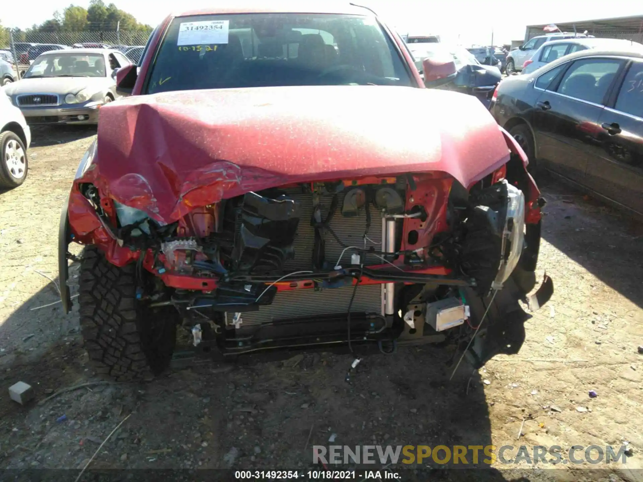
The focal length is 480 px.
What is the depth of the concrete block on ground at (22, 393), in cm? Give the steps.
Endpoints: (8, 393), (33, 393)
Real size ≈ 13.7 cm
Size in pixels = 33 - 8 = 25 px
Depth = focal length · real size / size in pixels = 480 · 13.7 / 25 = 263.0 cm
